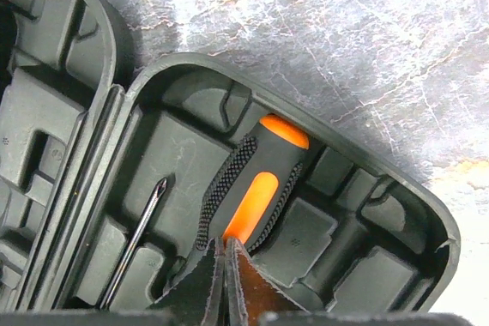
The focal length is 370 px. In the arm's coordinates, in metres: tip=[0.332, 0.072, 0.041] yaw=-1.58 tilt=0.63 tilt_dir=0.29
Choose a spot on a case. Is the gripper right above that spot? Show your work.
Case: at (26, 143)
Spot straight below the gripper: (242, 218)
Error right in the image ~ -0.098 m
Error up in the image ~ 0.038 m
Image right, in the arm's axes = (cos(yaw), sin(yaw)) = (cos(-1.58), sin(-1.58)) = (-0.009, -1.000)
Image up, in the arm's axes = (-sin(yaw), cos(yaw)) = (1.000, -0.009)
Move = error right * image right + error up * image up = -0.098 * (-0.009, -1.000) + 0.038 * (1.000, -0.009) = (0.039, 0.098) m
Target = tip + move = (0.332, 0.072) + (0.039, 0.098) = (0.371, 0.170) m
Distance to move = sqrt(0.039**2 + 0.098**2) = 0.105 m
Lined up (within 0.02 m)? 0.105 >= 0.02, so no
